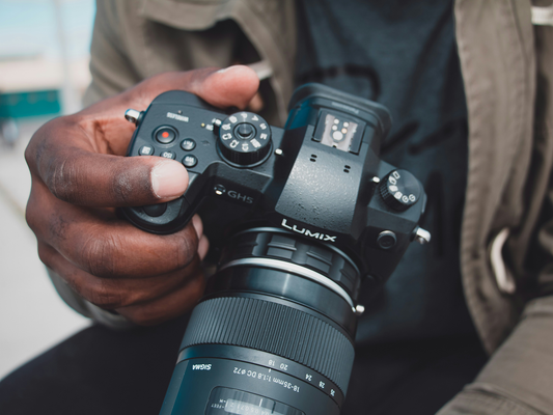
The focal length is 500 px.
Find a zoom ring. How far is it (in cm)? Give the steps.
Position in the image: (274, 334)
Edges: (193, 313), (353, 357)
Apparent size = sqrt((353 - 193)^2 + (357 - 313)^2) = 166 px
Physical size ≈ 7.1 cm
Depth = focal length * physical size / apparent size = 500 * 7.1 / 166 = 21.4 cm
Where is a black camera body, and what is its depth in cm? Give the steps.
Position in the image: (285, 175)
Edges: (132, 142), (424, 202)
Apparent size = sqrt((424 - 132)^2 + (202 - 142)^2) = 298 px
Physical size ≈ 14.0 cm
Depth = focal length * physical size / apparent size = 500 * 14.0 / 298 = 23.5 cm
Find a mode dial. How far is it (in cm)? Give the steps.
Position in the image: (244, 139)
Edges: (240, 112), (249, 165)
Apparent size = sqrt((249 - 240)^2 + (165 - 112)^2) = 54 px
Physical size ≈ 2.5 cm
Depth = focal length * physical size / apparent size = 500 * 2.5 / 54 = 23.1 cm
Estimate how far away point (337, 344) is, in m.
0.220
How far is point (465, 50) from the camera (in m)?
0.304
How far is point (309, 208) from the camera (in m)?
0.220
